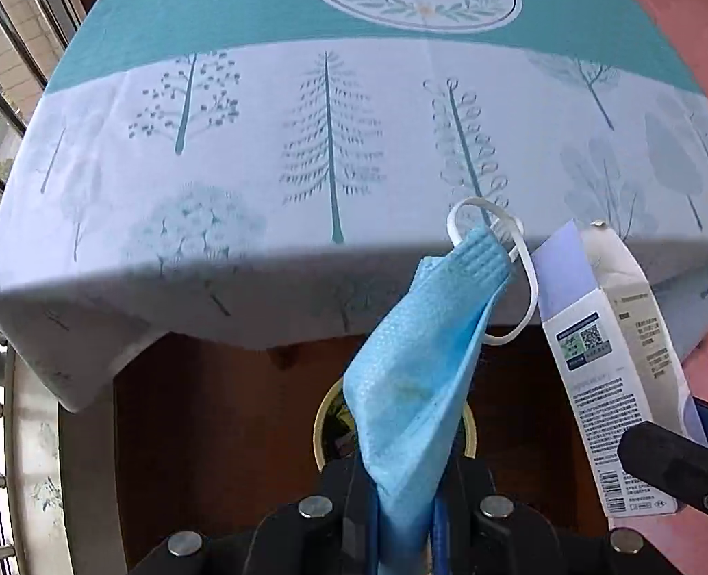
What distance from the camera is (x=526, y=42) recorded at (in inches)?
11.92

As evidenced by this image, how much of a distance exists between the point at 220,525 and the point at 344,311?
0.712m

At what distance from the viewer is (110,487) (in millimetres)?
661

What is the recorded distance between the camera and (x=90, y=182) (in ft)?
0.811

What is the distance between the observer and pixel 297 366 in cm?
86.9

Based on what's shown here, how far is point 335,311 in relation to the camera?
0.310m

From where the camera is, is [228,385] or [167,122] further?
[228,385]

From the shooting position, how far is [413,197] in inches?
9.54

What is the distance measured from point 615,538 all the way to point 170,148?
299mm

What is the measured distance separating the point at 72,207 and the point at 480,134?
282mm

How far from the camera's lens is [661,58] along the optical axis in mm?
321

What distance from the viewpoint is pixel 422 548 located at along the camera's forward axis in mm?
87

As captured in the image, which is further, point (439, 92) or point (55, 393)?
point (55, 393)

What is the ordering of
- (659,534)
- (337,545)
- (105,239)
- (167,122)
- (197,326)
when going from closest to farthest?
(337,545), (105,239), (167,122), (197,326), (659,534)

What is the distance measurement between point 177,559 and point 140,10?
0.461m

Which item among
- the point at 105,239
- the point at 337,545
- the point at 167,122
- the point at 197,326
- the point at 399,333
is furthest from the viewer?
the point at 197,326

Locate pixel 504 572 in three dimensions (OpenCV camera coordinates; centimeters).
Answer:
(2.7, 5.3, 6.2)

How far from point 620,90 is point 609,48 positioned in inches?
2.72

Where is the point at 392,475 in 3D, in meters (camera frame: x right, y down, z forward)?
(0.008, 0.043, 0.089)

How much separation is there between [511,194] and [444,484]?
0.665 ft

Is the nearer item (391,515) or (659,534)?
(391,515)

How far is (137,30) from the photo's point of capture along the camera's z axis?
0.306 m

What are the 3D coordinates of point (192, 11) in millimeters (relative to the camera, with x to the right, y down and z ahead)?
(-156, -258, 312)
